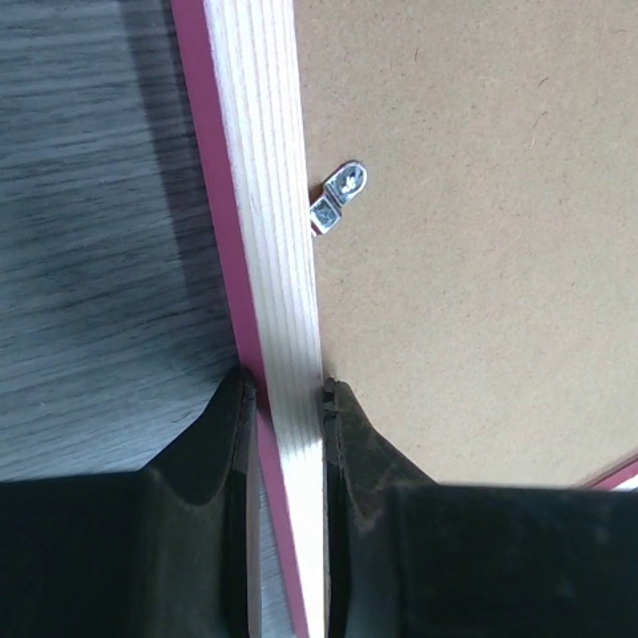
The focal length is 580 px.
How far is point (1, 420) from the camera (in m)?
0.126
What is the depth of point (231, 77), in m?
0.102
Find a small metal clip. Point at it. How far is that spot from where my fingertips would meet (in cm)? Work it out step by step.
Where the fingertips would meet: pixel (296, 391), depth ≈ 14.9 cm
Small metal clip: pixel (344, 182), depth ≈ 12.9 cm
Ahead = object depth − fingertip depth = 12.9 − 14.9 = -2.0 cm
Right of the fingertips ≈ 1.1 cm
Down from the fingertips ≈ -4.9 cm
Straight-line distance = √(ahead² + right² + down²) = √((-2.0)² + 1.1² + (-4.9)²) = 5.4 cm
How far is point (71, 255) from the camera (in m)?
0.114
